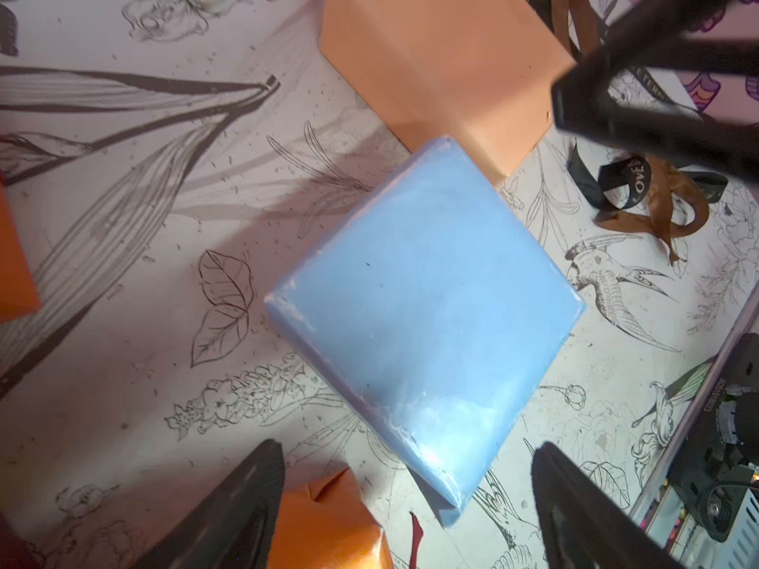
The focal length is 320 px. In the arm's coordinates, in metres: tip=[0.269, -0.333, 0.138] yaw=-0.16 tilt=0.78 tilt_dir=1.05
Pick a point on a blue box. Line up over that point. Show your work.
Blue box: pixel (428, 305)
Where the gripper would land: (371, 429)
Error right in the picture: about 0.026 m
Error up in the picture: about 0.053 m
Picture right, in the arm's axes = (cos(yaw), sin(yaw)) = (cos(-0.16), sin(-0.16)) = (0.987, -0.159)
Picture up, in the arm's axes = (-sin(yaw), cos(yaw)) = (0.159, 0.987)
Move = error right * picture right + error up * picture up = 0.026 * (0.987, -0.159) + 0.053 * (0.159, 0.987) = (0.034, 0.048) m
Target = tip + move = (0.269, -0.333) + (0.034, 0.048) = (0.303, -0.285) m
Distance to move = sqrt(0.034^2 + 0.048^2) = 0.059 m
Lined up already (within 0.02 m)? 0.059 >= 0.02, so no
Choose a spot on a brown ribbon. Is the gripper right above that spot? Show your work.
Brown ribbon: pixel (665, 206)
Where the gripper would land: (371, 429)
Error right in the picture: about 0.316 m
Error up in the picture: about 0.172 m
Picture right, in the arm's axes = (cos(yaw), sin(yaw)) = (cos(-0.16), sin(-0.16)) = (0.987, -0.159)
Picture up, in the arm's axes = (-sin(yaw), cos(yaw)) = (0.159, 0.987)
Move = error right * picture right + error up * picture up = 0.316 * (0.987, -0.159) + 0.172 * (0.159, 0.987) = (0.339, 0.120) m
Target = tip + move = (0.269, -0.333) + (0.339, 0.120) = (0.608, -0.213) m
Distance to move = sqrt(0.339^2 + 0.120^2) = 0.360 m
Lined up (within 0.02 m)? 0.360 >= 0.02, so no
